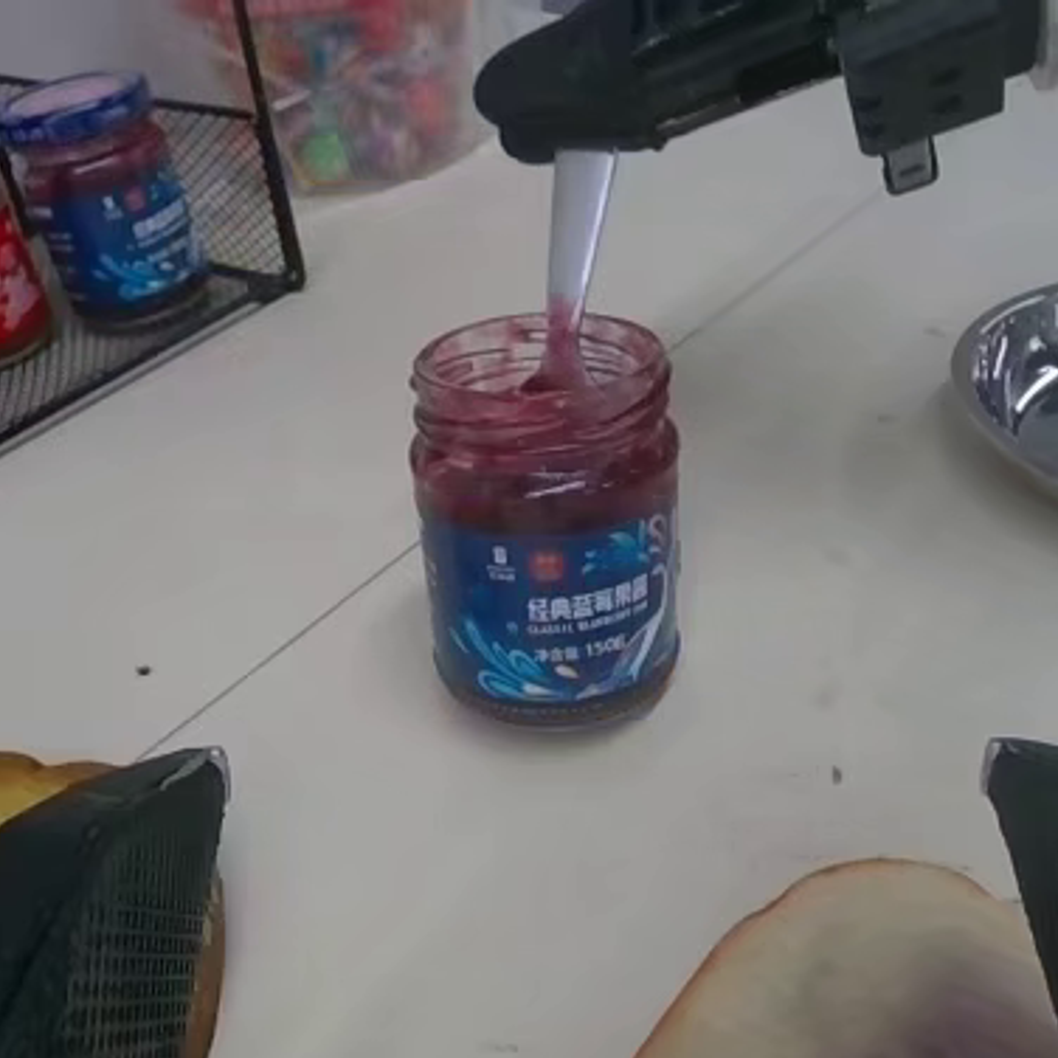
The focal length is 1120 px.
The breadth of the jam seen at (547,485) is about 53 millimeters.
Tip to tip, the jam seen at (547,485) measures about 87 millimeters.
